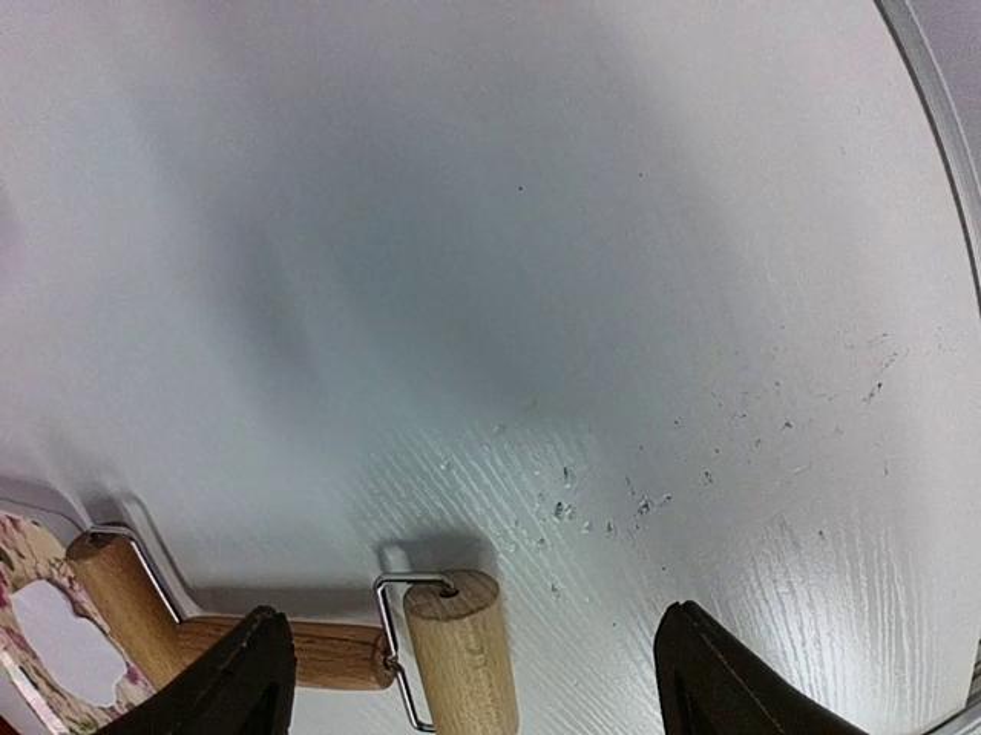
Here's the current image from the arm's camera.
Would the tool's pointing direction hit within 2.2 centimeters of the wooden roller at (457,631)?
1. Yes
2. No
2
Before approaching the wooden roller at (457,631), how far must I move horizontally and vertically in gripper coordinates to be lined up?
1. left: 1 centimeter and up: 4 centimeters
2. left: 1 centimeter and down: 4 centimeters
2
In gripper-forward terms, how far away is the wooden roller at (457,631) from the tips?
3 centimeters
